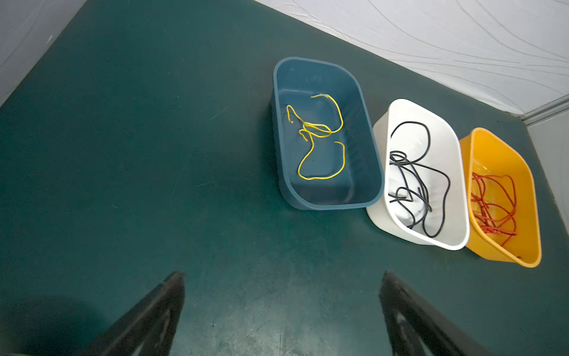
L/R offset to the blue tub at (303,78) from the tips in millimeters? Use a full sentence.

The side offset from the fingertips to the blue tub at (303,78) works out to 48 millimeters to the right.

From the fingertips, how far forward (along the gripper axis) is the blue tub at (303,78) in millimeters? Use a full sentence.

Only counting the approach direction, the blue tub at (303,78) is forward of the fingertip plane by 345 millimeters.

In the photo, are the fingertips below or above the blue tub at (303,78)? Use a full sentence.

The fingertips appear below the blue tub at (303,78) in the photo.

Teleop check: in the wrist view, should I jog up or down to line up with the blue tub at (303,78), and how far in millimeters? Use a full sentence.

In the end effector frame, the vertical misalignment between the approach axis and the blue tub at (303,78) is 65 millimeters up.

